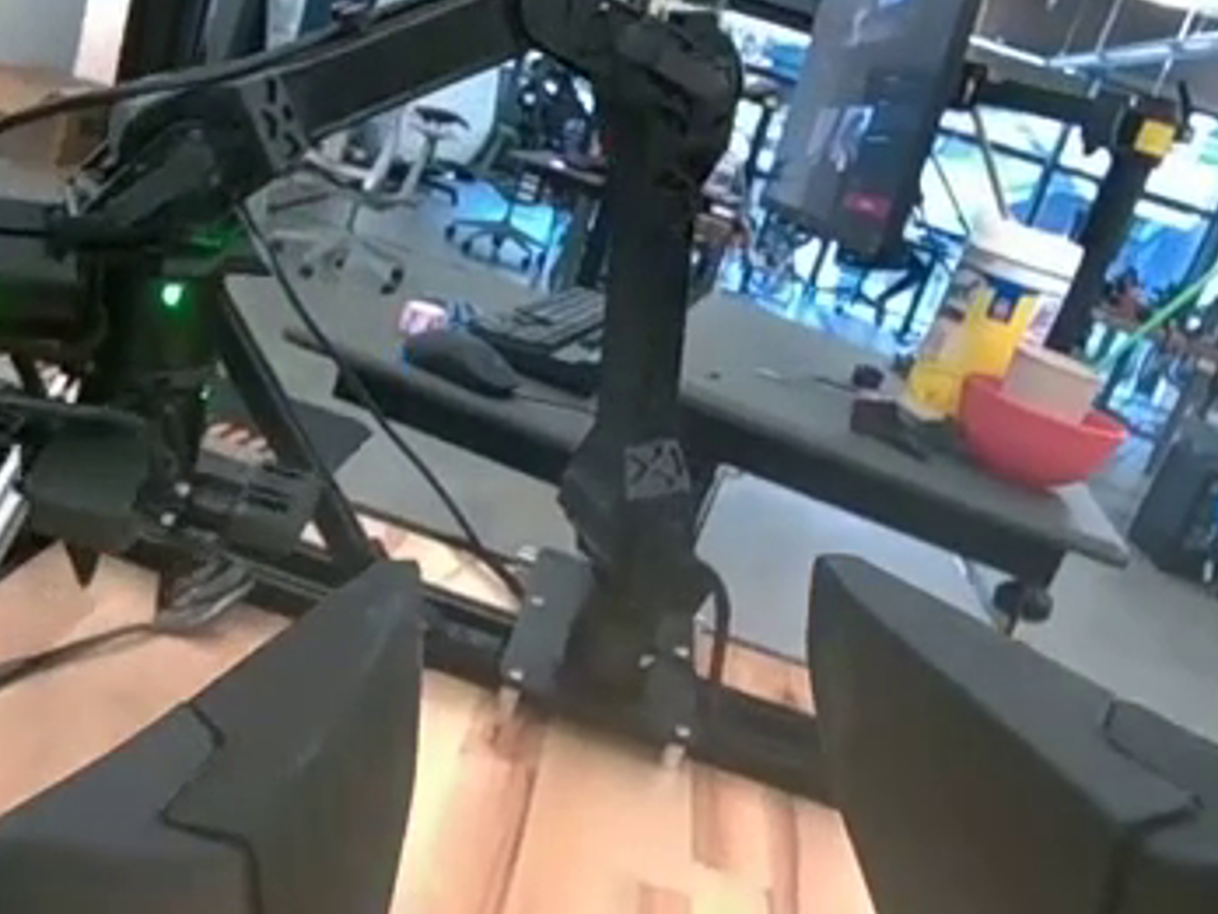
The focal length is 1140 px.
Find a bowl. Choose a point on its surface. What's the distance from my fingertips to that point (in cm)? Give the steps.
Where the fingertips would meet: pixel (628, 603), depth ≈ 10.9 cm
Bowl: pixel (1037, 449), depth ≈ 101.1 cm
Forward = object depth − fingertip depth = 101.1 − 10.9 = 90.2 cm
Right of the fingertips ≈ 45.3 cm
Down from the fingertips ≈ 1.7 cm
Straight-line distance = √(forward² + right² + down²) = √(90.2² + 45.3² + 1.7²) = 101.0 cm
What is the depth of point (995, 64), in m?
1.193
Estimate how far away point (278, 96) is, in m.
0.506
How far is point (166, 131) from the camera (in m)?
0.488
